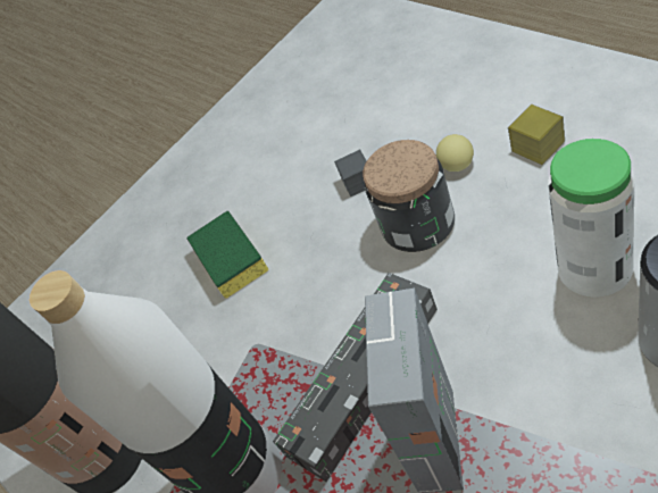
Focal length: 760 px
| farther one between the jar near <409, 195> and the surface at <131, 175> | the surface at <131, 175> |
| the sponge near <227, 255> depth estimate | 82.9 cm |
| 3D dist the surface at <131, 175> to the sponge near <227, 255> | 135.6 cm |
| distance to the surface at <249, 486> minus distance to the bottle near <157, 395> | 13.2 cm |
